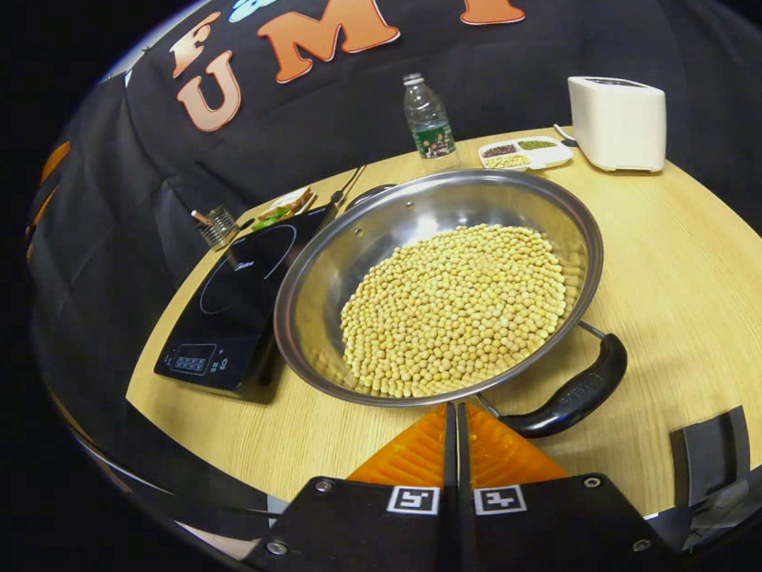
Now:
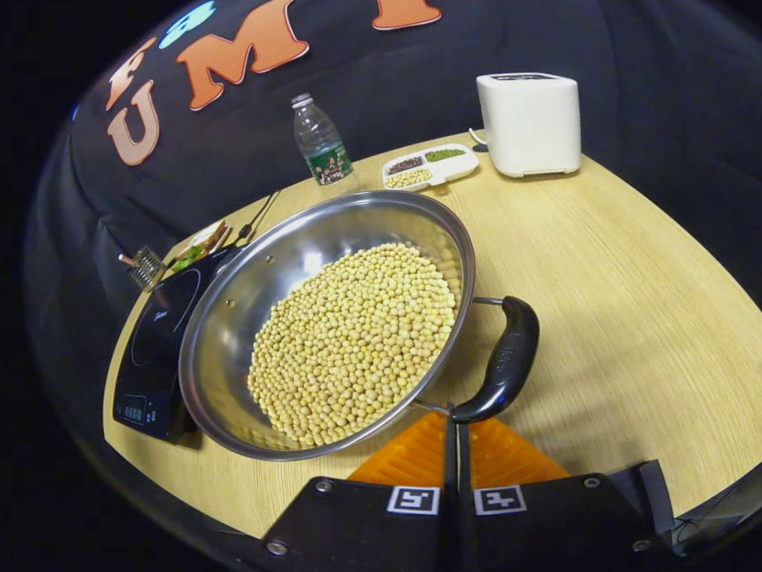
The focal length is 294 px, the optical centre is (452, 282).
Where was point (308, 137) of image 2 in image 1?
[417, 113]
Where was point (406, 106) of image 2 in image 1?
[495, 98]
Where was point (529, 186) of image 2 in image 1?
[619, 180]
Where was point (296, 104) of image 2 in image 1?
[407, 81]
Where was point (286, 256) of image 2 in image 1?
[403, 215]
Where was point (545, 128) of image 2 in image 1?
[636, 129]
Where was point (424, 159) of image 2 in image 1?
[518, 147]
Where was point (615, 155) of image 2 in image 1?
[690, 161]
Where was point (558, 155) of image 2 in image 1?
[647, 155]
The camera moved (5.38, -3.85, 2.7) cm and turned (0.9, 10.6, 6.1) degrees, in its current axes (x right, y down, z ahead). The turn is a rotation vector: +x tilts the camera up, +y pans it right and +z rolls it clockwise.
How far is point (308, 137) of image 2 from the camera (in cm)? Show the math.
Same point in image 1: (417, 113)
Lens distortion: too large to triangulate
Estimated depth ≈ 32.4 cm
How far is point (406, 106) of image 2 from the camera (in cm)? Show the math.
Same point in image 1: (495, 98)
Lens distortion: too large to triangulate
Estimated depth ≈ 60.9 cm
